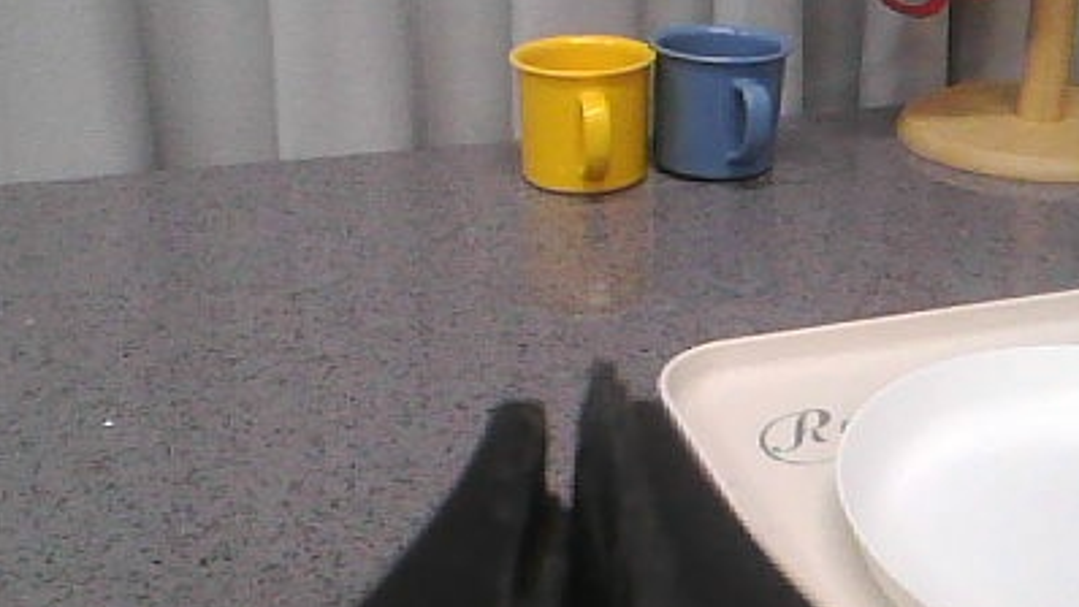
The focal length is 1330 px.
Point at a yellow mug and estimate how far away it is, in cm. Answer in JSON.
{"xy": [586, 82], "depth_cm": 66.5}
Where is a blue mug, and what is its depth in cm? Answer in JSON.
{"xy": [719, 74], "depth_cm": 68.5}
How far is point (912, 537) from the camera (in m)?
0.399
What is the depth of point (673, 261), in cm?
61.5
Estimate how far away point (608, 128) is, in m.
0.670
